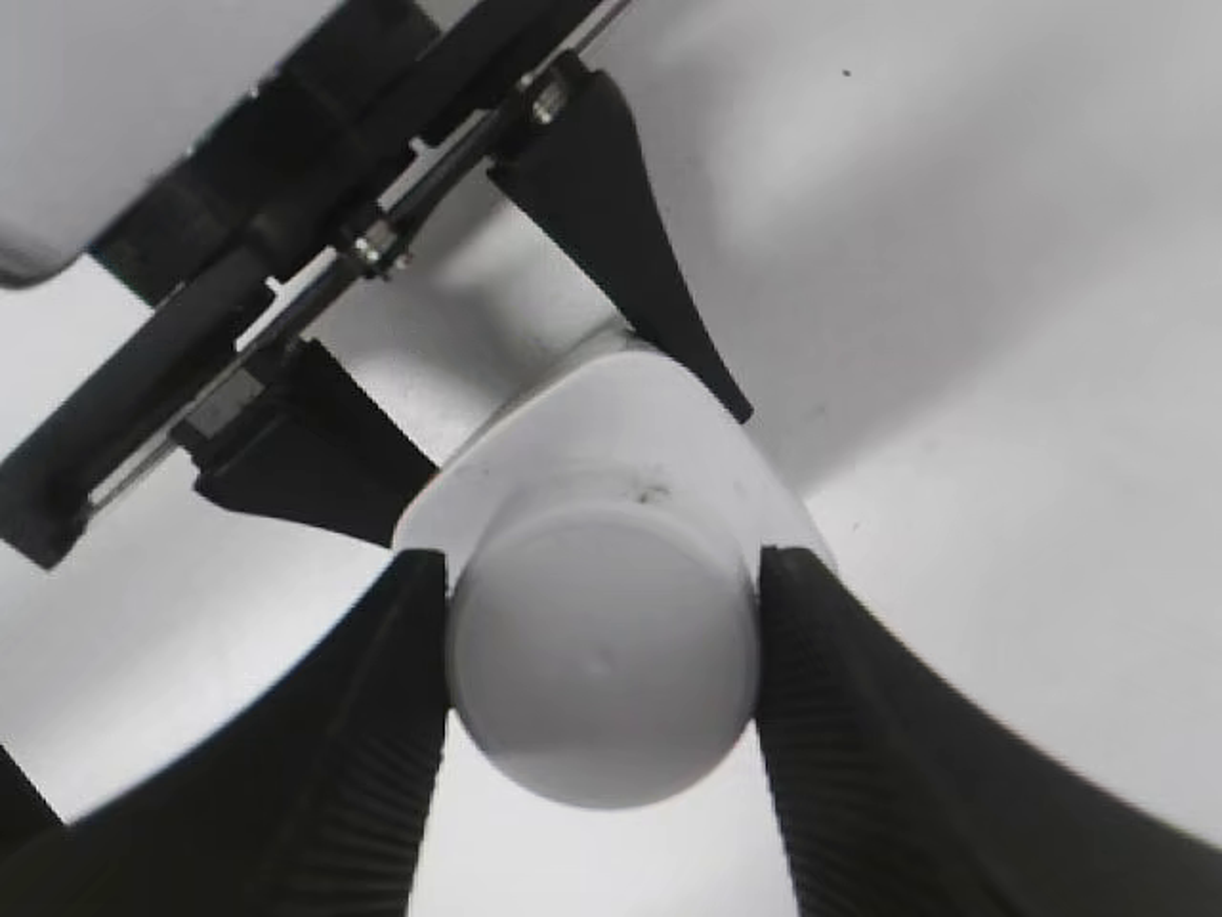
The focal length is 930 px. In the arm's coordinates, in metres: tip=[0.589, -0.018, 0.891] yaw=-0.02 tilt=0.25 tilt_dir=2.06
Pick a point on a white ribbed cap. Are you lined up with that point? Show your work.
White ribbed cap: at (598, 656)
Going straight down, the gripper lands at: (606, 620)
Gap right in the picture: about 0.001 m
Gap up in the picture: about 0.002 m
Picture right, in the arm's axes = (cos(yaw), sin(yaw)) = (cos(-0.02), sin(-0.02)) = (1.000, -0.020)
Picture up, in the arm's axes = (-sin(yaw), cos(yaw)) = (0.020, 1.000)
Move = gap right * picture right + gap up * picture up = 0.001 * (1.000, -0.020) + 0.002 * (0.020, 1.000) = (0.001, 0.002) m
Goal = tip + move = (0.589, -0.018) + (0.001, 0.002) = (0.590, -0.016) m
Length of the move = sqrt(0.001^2 + 0.002^2) = 0.002 m
Lined up (within 0.02 m)? 0.002 < 0.02, so yes
